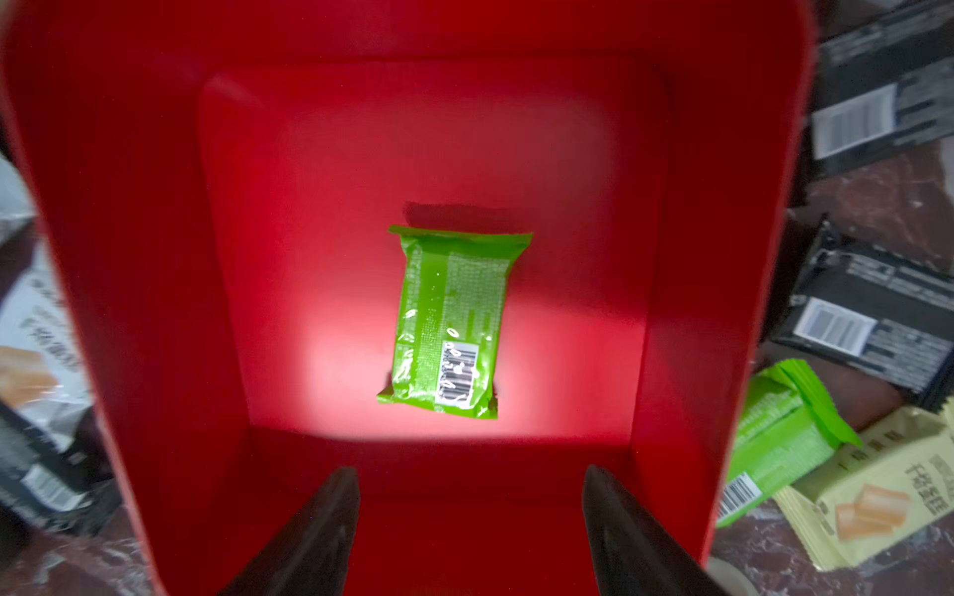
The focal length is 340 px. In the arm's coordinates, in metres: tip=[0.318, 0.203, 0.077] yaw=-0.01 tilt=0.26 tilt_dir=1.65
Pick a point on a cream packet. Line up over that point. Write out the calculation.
Cream packet: at (846, 532)
Spot straight below the gripper: (473, 399)
Offset right in the picture: about 0.173 m
Offset up in the picture: about -0.062 m
Picture right, in the arm's axes = (cos(yaw), sin(yaw)) = (cos(-0.01), sin(-0.01)) = (1.000, -0.010)
Picture up, in the arm's axes = (-sin(yaw), cos(yaw)) = (0.010, 1.000)
Move = offset right * picture right + offset up * picture up = 0.173 * (1.000, -0.010) + (-0.062) * (0.010, 1.000) = (0.172, -0.064) m
New position = tip + move = (0.318, 0.203) + (0.172, -0.064) = (0.490, 0.139) m
Distance to move = sqrt(0.172^2 + (-0.064)^2) = 0.184 m
Lined up to begin with (within 0.02 m)? 0.184 >= 0.02, so no
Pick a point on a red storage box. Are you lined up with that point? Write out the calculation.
Red storage box: at (230, 137)
Spot straight below the gripper: (473, 399)
Offset right in the picture: about -0.097 m
Offset up in the picture: about 0.098 m
Picture right, in the arm's axes = (cos(yaw), sin(yaw)) = (cos(-0.01), sin(-0.01)) = (1.000, -0.010)
Picture up, in the arm's axes = (-sin(yaw), cos(yaw)) = (0.010, 1.000)
Move = offset right * picture right + offset up * picture up = -0.097 * (1.000, -0.010) + 0.098 * (0.010, 1.000) = (-0.096, 0.099) m
New position = tip + move = (0.318, 0.203) + (-0.096, 0.099) = (0.222, 0.302) m
Distance to move = sqrt((-0.096)^2 + 0.099^2) = 0.138 m
Lined up (within 0.02 m)? 0.138 >= 0.02, so no
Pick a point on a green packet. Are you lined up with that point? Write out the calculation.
Green packet: at (458, 265)
Spot straight below the gripper: (473, 399)
Offset right in the picture: about -0.007 m
Offset up in the picture: about 0.052 m
Picture right, in the arm's axes = (cos(yaw), sin(yaw)) = (cos(-0.01), sin(-0.01)) = (1.000, -0.010)
Picture up, in the arm's axes = (-sin(yaw), cos(yaw)) = (0.010, 1.000)
Move = offset right * picture right + offset up * picture up = -0.007 * (1.000, -0.010) + 0.052 * (0.010, 1.000) = (-0.006, 0.052) m
New position = tip + move = (0.318, 0.203) + (-0.006, 0.052) = (0.312, 0.255) m
Distance to move = sqrt((-0.006)^2 + 0.052^2) = 0.052 m
Lined up (within 0.02 m)? 0.052 >= 0.02, so no
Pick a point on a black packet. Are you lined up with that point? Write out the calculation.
Black packet: at (866, 292)
Spot straight below the gripper: (473, 399)
Offset right in the picture: about 0.150 m
Offset up in the picture: about 0.043 m
Picture right, in the arm's axes = (cos(yaw), sin(yaw)) = (cos(-0.01), sin(-0.01)) = (1.000, -0.010)
Picture up, in the arm's axes = (-sin(yaw), cos(yaw)) = (0.010, 1.000)
Move = offset right * picture right + offset up * picture up = 0.150 * (1.000, -0.010) + 0.043 * (0.010, 1.000) = (0.150, 0.041) m
New position = tip + move = (0.318, 0.203) + (0.150, 0.041) = (0.468, 0.244) m
Distance to move = sqrt(0.150^2 + 0.041^2) = 0.156 m
Lined up (within 0.02 m)? 0.156 >= 0.02, so no
